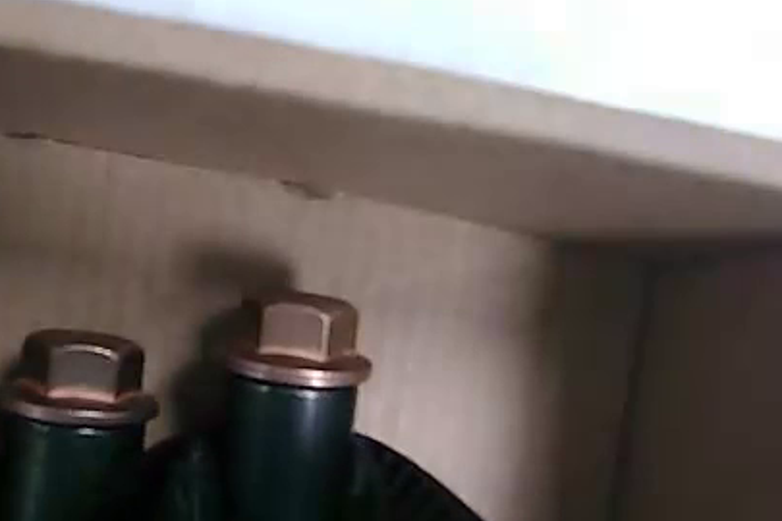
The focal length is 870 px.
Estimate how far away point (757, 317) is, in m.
0.114
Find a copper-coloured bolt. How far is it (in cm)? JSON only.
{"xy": [76, 377], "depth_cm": 11.3}
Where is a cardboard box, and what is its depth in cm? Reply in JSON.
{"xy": [632, 317], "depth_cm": 13.4}
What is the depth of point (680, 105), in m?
0.132
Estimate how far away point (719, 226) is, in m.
0.107
